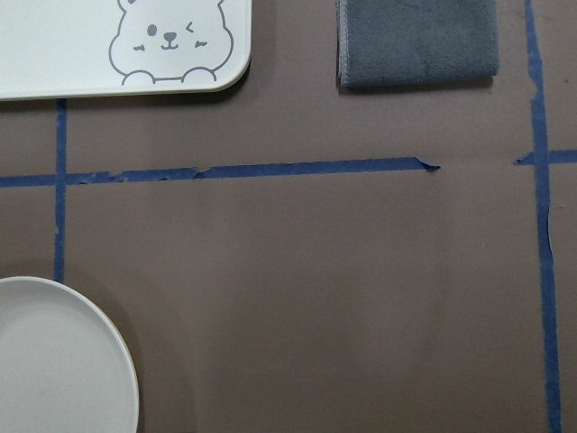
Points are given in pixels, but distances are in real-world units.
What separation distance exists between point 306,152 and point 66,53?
0.24 meters

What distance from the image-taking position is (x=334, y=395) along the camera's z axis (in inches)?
12.78

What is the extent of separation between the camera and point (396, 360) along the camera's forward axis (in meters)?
0.32

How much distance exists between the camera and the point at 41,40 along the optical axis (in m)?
0.38

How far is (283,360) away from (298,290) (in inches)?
2.25

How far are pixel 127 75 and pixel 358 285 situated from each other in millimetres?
267

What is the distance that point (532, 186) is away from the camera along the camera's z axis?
31.3 cm

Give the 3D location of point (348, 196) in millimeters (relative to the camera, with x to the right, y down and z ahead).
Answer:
(47, -15, 333)

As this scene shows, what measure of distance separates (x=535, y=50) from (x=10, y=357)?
50.2 centimetres

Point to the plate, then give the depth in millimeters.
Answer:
[53, 362], 357 millimeters

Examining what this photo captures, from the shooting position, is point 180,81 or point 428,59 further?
point 180,81

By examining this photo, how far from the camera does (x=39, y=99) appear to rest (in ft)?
1.24

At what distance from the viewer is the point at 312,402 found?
32.7 cm

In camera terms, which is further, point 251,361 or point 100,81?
point 100,81

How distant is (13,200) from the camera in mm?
376

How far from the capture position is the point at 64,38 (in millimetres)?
378

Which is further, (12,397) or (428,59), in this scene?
(12,397)

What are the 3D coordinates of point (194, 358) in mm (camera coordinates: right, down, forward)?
(-78, 118, 342)
